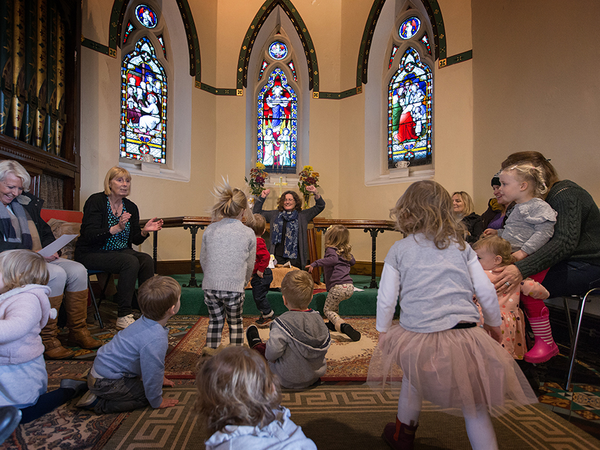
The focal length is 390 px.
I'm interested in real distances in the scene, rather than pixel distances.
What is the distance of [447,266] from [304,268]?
12.2ft

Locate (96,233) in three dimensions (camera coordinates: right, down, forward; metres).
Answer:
(-1.84, 0.08, 3.44)

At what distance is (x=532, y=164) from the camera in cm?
269

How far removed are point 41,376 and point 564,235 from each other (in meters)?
3.11

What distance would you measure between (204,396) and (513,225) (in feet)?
7.99

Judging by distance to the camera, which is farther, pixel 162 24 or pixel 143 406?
pixel 162 24

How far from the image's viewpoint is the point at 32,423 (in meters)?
1.84

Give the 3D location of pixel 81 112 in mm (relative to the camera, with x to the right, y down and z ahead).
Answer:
(-3051, -1563, 5286)

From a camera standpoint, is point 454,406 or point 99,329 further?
point 99,329

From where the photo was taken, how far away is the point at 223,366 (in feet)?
3.52

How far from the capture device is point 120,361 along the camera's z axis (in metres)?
1.98

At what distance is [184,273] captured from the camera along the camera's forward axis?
6.53 m

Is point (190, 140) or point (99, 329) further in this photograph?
point (190, 140)

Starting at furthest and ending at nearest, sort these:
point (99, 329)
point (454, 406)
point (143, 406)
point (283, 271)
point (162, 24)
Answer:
point (162, 24), point (283, 271), point (99, 329), point (143, 406), point (454, 406)

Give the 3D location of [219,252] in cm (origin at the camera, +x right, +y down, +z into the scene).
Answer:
(-58, 20, 272)

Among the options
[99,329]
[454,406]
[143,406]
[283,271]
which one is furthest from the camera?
[283,271]

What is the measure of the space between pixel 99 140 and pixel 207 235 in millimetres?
3747

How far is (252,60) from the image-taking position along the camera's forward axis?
7571 millimetres

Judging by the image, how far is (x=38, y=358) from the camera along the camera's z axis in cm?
187

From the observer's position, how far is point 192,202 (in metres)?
6.89

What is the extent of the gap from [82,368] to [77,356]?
26 cm

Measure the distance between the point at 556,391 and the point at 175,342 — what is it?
109 inches

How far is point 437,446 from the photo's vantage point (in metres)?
1.74
